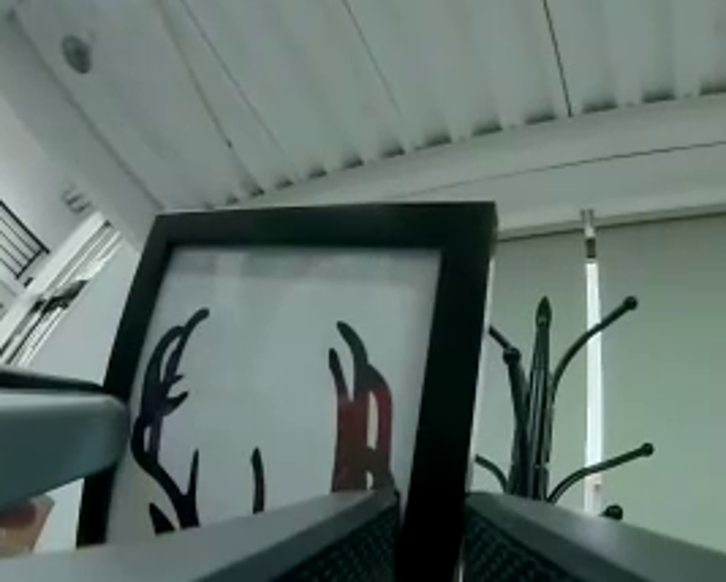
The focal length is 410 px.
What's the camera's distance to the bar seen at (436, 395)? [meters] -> 0.12 m
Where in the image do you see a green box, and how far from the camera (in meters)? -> I can't see the green box here.
